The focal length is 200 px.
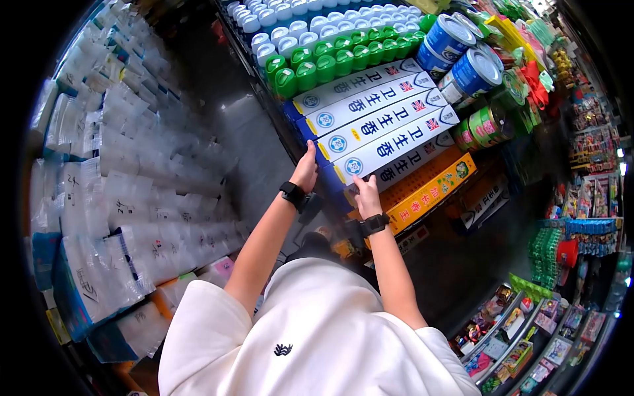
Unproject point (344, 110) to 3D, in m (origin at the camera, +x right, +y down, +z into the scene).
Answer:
(0.034, -0.245, 0.517)

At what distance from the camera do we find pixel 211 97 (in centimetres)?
133.2

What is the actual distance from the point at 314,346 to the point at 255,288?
0.180 meters

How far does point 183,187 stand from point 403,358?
2.927ft

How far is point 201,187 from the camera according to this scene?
33.08 inches

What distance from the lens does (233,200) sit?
1310 mm

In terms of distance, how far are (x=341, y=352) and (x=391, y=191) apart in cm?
51.0

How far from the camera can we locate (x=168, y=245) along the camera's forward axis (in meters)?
0.448

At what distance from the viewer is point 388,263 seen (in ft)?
1.290

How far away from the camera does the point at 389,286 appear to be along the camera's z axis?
0.375m

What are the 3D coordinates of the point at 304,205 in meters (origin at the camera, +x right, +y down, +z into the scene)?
(-0.058, 0.012, 0.420)

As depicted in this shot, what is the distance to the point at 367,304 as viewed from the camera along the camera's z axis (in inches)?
15.14

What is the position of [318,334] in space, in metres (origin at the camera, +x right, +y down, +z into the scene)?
(-0.015, 0.149, 0.189)

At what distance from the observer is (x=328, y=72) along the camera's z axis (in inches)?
19.48

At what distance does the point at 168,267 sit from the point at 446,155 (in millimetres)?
953

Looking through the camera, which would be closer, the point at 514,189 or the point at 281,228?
the point at 281,228

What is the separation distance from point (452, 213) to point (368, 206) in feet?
1.914

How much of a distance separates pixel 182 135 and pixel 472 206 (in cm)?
157.8

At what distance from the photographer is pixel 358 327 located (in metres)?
0.231
